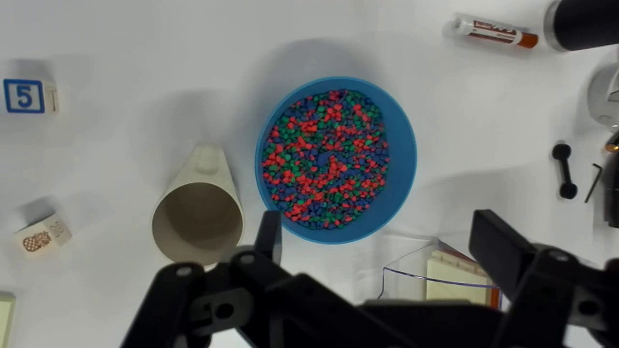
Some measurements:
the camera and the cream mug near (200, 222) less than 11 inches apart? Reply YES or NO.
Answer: NO.
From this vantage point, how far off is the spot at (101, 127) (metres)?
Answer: 0.362 metres.
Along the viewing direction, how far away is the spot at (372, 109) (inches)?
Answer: 15.0 inches.
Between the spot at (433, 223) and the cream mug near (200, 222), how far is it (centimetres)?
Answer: 30.0 centimetres.
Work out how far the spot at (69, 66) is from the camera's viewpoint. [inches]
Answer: 13.6 inches.
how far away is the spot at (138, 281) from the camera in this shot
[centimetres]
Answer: 39.9 centimetres.
